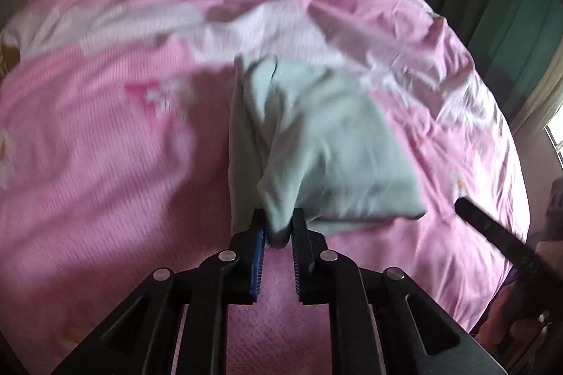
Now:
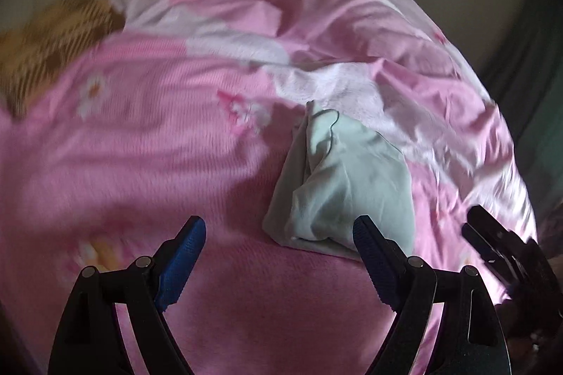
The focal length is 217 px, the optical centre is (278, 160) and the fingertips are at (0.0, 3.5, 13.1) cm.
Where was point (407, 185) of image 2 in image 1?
[383, 119]
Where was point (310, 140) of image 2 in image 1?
[254, 102]
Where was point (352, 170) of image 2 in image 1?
[319, 121]
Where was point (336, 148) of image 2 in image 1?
[289, 101]
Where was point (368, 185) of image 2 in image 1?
[345, 134]
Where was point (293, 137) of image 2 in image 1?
[229, 106]
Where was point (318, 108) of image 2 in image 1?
[249, 61]
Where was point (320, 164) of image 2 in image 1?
[278, 128]
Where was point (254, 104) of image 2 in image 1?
[172, 83]
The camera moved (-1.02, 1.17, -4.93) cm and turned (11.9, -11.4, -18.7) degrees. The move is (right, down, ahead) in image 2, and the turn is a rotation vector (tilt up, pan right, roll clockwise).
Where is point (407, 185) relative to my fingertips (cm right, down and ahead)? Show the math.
Same point in image 1: (383, 119)
Lens distortion: too large to triangulate
Depth by eye ≈ 21.6 cm
Right of the camera ≈ 14.8 cm
Down from the camera ≈ 2.9 cm
Offset = (right, down, depth) - fingertips = (14.8, 2.9, 21.6) - (0.0, 3.5, 13.1) = (14.8, -0.6, 8.5) cm
Would the fingertips close on that exact spot? no
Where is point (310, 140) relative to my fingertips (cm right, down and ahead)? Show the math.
Same point in image 1: (254, 102)
Lens distortion: small
With the camera's turn undone = (254, 102) rotated by (-11.9, 11.4, 18.7) degrees = (309, 150)
Disparity in y = 150 - 140 = 10 px
Pixels from centre = 150 - 160 = -10 px
Depth = (focal length · move down - pixels from centre · move ahead) / disparity = (217 · 1.17 - (-10) · (-4.93)) / 10 = (253.89 - 49.3) / 10 = 204.59 / 10 = 20.5 cm
Right of the camera = (x - centre x) · depth / focal length = (310 - 278) · 20.5 / 217 = 3.0 cm
Down from the camera = (y - centre y) · depth / focal length = (140 - 160) · 20.5 / 217 = -1.9 cm
Offset = (right, down, depth) - fingertips = (3.0, -1.9, 20.5) - (0.0, 3.5, 13.1) = (3.0, -5.4, 7.4) cm
Would the fingertips close on that exact spot? no
